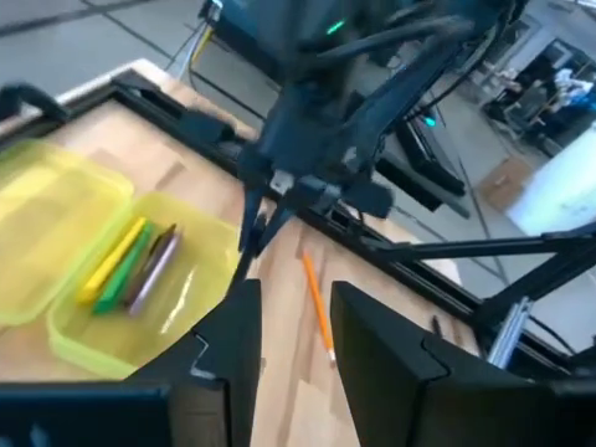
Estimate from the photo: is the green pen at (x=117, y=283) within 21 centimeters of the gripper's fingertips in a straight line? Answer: No
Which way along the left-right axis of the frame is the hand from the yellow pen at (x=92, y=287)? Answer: Right
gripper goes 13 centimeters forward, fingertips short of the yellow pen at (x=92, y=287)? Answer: Yes
